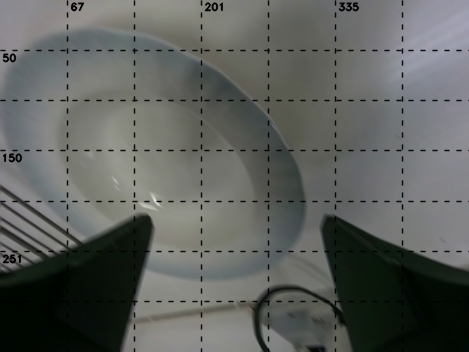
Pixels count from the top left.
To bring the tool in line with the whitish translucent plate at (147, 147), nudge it left.
